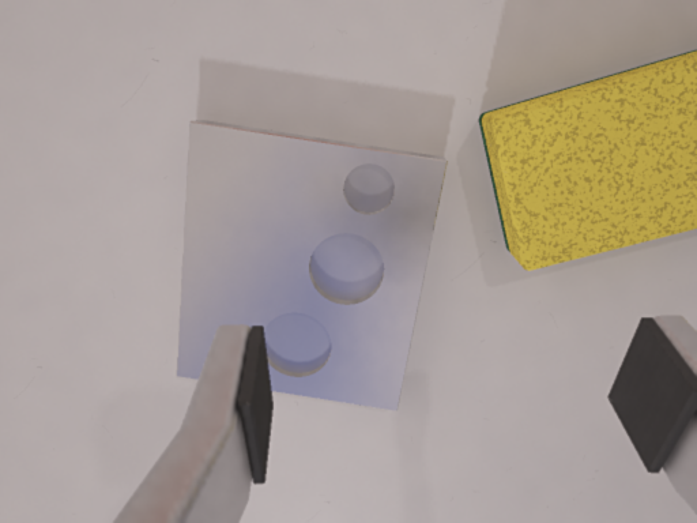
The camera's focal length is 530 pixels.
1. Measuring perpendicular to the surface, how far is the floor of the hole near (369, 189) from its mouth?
4 mm
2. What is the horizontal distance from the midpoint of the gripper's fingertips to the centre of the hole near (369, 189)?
26 mm
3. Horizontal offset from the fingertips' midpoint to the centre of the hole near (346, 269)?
31 mm
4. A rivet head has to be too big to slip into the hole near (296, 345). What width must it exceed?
31 mm
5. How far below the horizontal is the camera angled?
73 deg
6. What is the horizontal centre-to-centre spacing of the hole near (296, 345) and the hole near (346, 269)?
41 mm
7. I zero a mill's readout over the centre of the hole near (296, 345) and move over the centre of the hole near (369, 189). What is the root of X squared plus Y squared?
74 mm
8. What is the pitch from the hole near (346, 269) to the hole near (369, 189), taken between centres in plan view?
34 mm
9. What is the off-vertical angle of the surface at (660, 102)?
90 deg
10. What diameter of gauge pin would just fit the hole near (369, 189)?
20 mm
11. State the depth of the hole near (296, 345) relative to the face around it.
4 mm
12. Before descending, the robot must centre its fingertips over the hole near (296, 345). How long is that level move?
69 mm
